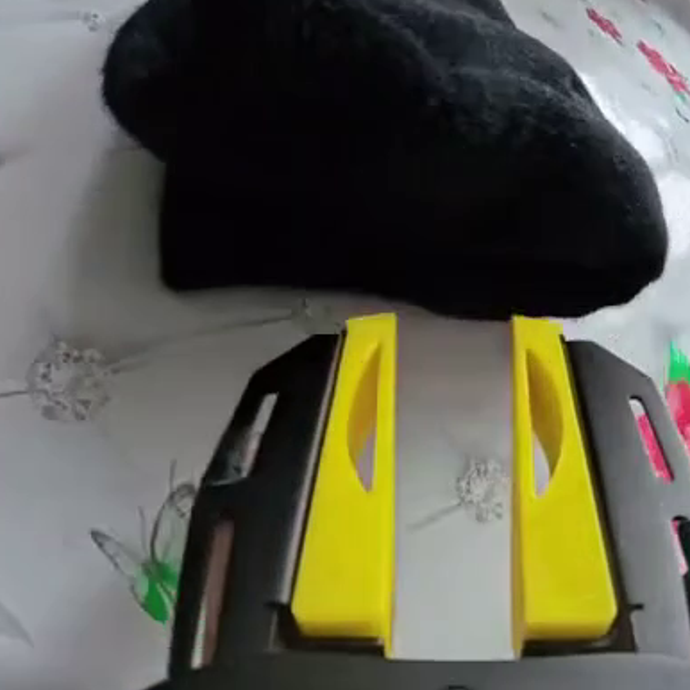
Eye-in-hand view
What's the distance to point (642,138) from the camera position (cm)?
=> Approx. 48.7 cm.
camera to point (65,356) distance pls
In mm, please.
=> Approx. 187 mm.
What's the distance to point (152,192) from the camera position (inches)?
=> Approx. 9.1 in.
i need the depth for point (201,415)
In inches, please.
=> Approx. 7.8 in.
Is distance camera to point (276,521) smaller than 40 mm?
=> No.
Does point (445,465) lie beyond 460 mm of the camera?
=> No.
